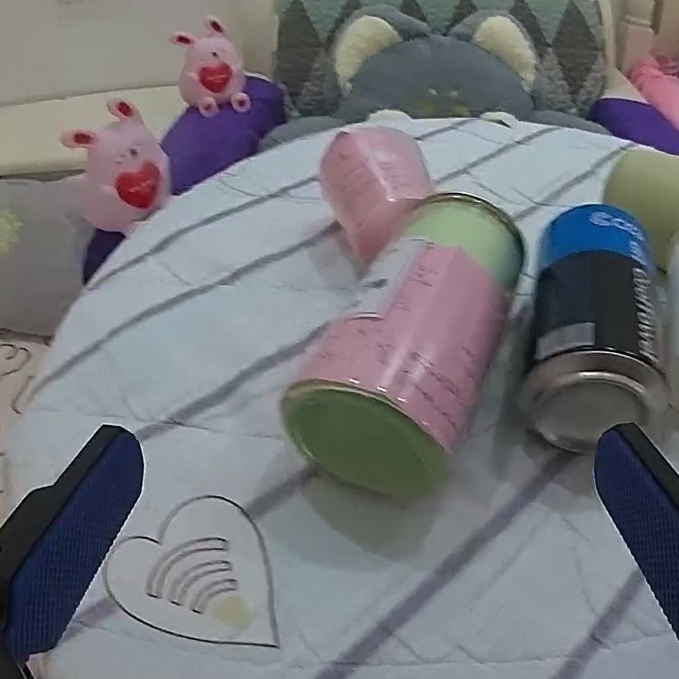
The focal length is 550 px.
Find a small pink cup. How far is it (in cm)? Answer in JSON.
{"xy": [373, 184], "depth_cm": 29.2}
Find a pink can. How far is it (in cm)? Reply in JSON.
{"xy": [407, 339], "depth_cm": 18.5}
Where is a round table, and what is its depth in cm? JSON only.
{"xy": [466, 664], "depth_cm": 14.6}
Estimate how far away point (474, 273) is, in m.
0.222
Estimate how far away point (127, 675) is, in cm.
13.7
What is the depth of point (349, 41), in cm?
91.7
